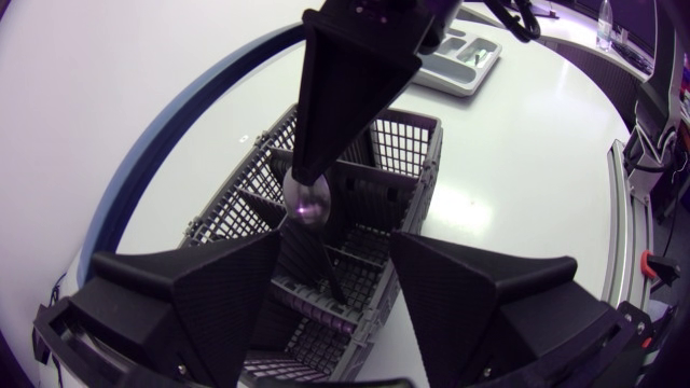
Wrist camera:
In camera coordinates, the spoon at (309, 198) has a depth of 5 inches.
The camera is separated from pixel (210, 92) by 3 inches.
Pixel (173, 213) sits 14 inches from the camera.
The camera is separated from pixel (291, 259) by 7 inches.
The range from the camera to pixel (340, 236) is 9 inches.
